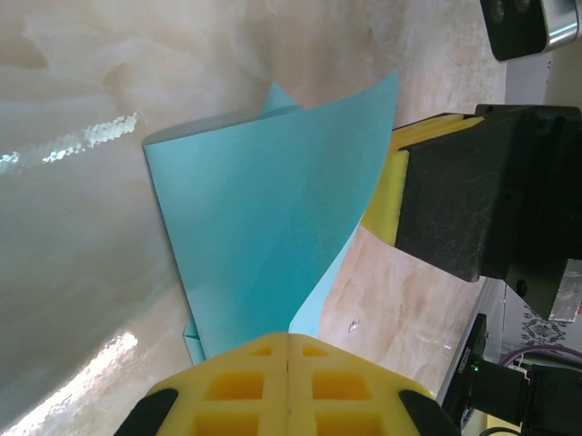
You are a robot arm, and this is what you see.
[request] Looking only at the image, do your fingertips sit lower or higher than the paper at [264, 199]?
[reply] Lower.
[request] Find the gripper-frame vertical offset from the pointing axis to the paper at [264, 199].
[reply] Up by 1.4 inches.
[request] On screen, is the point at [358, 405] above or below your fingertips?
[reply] Below.
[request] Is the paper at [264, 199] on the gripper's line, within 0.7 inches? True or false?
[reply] False.
